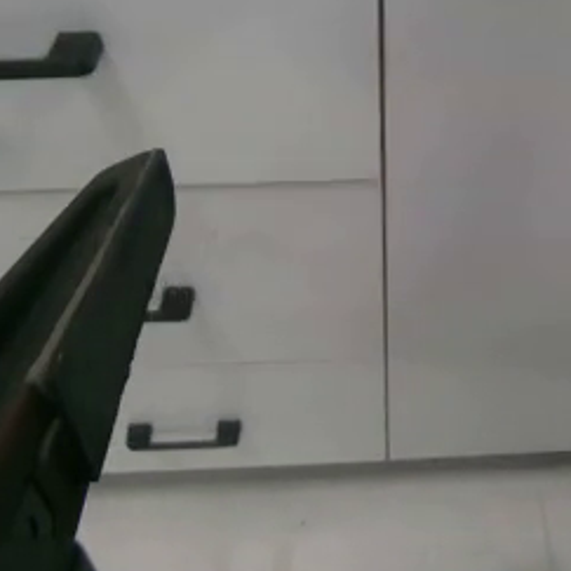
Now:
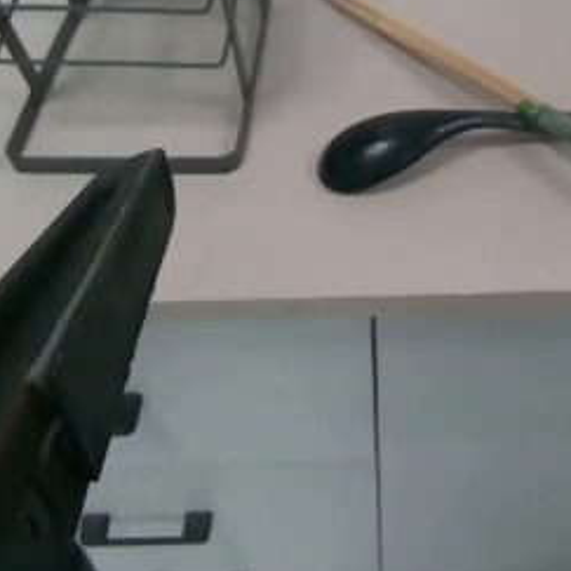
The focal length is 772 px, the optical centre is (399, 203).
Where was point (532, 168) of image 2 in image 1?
out of view
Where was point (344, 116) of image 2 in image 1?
out of view
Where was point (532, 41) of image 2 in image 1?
out of view
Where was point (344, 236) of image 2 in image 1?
out of view
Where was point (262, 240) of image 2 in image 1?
out of view
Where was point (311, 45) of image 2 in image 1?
out of view
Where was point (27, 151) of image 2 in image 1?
out of view
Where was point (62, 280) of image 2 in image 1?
on the gripper
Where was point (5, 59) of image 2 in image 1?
out of view
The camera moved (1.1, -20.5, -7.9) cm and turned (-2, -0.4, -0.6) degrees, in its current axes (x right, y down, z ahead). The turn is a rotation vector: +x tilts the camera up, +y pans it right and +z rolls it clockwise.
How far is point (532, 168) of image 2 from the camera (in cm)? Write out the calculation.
In image 1: out of view, so can't triangulate
Depth by eye ≈ 38.6 cm
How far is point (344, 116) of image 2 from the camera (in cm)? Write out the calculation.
In image 1: out of view, so can't triangulate
Depth by eye ≈ 40.5 cm
